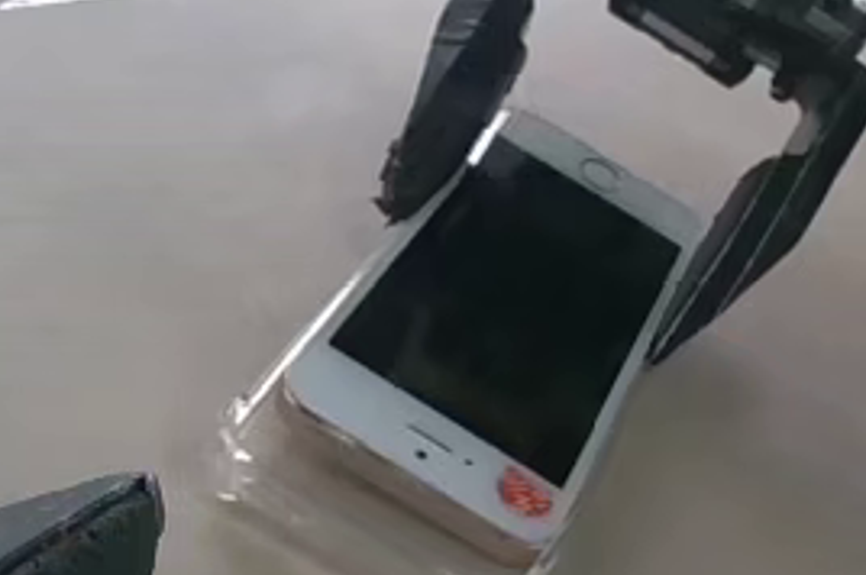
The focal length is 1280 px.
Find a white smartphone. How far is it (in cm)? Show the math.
Position in the image: (473, 373)
Edge pixels: (383, 256), (626, 403)
Span in pixels = sqrt((626 - 383)**2 + (403 - 256)**2) = 284 px
Real span ~ 5.7 cm
Distance from the camera = focal length * real span / span in pixels = 1280 * 5.7 / 284 = 25.7 cm
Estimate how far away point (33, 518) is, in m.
0.086
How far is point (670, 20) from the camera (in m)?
0.278
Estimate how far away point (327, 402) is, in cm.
22.4
